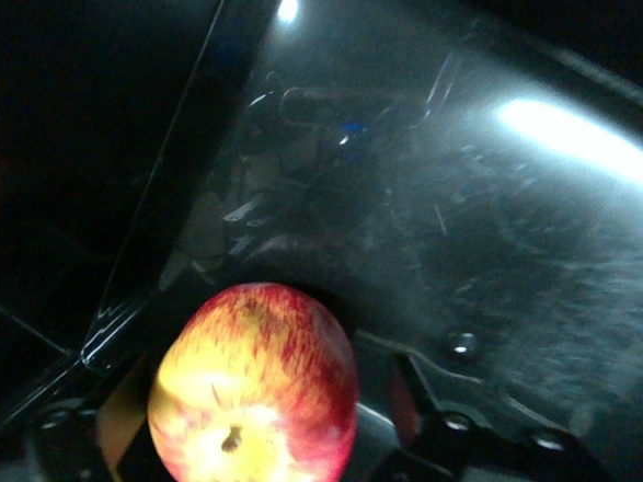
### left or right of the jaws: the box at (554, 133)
right

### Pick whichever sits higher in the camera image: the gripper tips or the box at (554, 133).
the box at (554, 133)

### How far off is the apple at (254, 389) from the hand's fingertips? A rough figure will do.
roughly 2 in

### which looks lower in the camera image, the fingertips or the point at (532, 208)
the fingertips

